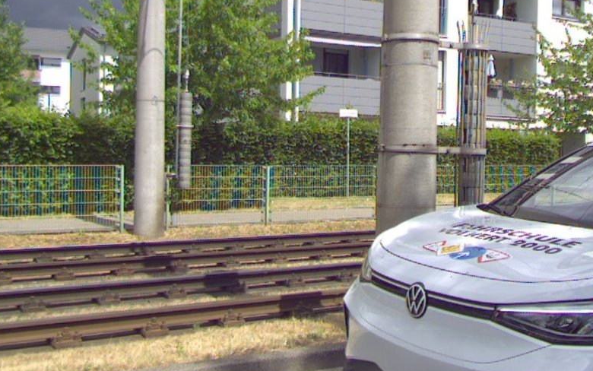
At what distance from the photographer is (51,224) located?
12.5m

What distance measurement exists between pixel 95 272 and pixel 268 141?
8169 millimetres

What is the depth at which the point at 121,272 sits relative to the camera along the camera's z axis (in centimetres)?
934

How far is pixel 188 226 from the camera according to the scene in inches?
518

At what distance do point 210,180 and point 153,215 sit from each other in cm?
387

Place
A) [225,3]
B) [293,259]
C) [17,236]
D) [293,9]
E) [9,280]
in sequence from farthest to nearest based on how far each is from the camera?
[293,9] > [225,3] > [17,236] > [293,259] > [9,280]

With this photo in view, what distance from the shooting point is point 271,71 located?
54.8ft

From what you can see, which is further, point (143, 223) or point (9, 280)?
point (143, 223)

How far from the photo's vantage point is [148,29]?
12475 millimetres

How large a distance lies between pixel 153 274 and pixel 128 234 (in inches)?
170

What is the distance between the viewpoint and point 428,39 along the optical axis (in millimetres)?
6059

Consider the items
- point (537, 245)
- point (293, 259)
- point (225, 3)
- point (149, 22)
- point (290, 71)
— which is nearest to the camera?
point (537, 245)

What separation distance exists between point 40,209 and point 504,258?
1042 cm

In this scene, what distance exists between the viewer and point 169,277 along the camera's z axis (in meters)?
8.34

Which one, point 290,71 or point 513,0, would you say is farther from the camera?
point 513,0

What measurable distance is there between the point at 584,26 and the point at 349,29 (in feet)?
31.1

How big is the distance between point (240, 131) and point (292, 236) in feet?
14.4

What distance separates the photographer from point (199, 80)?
16593mm

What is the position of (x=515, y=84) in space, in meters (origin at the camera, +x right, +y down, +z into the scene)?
(9.21, -4.09, 31.10)

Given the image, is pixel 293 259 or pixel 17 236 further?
pixel 17 236

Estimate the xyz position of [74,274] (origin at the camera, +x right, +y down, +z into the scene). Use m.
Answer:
(-2.67, 1.03, 9.14)

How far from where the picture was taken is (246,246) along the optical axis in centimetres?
1065

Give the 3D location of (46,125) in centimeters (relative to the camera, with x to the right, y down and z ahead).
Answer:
(-485, -114, 1460)
